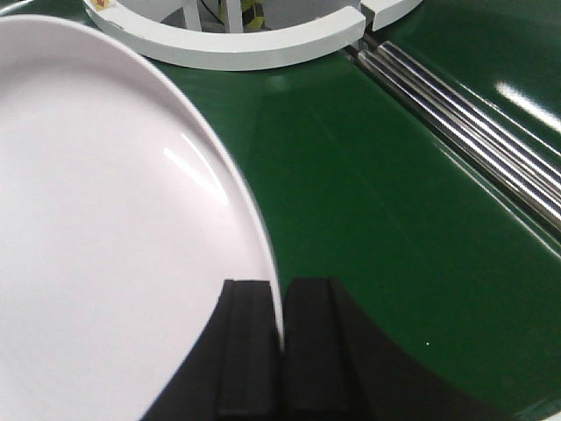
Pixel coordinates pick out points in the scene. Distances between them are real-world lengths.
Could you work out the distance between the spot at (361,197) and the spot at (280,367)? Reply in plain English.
Between the spot at (361,197) and the spot at (280,367), the distance is 433 millimeters.
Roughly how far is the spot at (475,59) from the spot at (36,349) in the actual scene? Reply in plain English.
Between the spot at (475,59) and the spot at (36,349), the distance is 656 millimeters.
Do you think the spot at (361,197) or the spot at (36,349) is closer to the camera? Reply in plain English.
Of the spot at (36,349) and the spot at (361,197), the one nearer the lens is the spot at (36,349).
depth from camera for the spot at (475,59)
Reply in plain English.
In this image, the depth of the spot at (475,59) is roughly 638 millimeters.
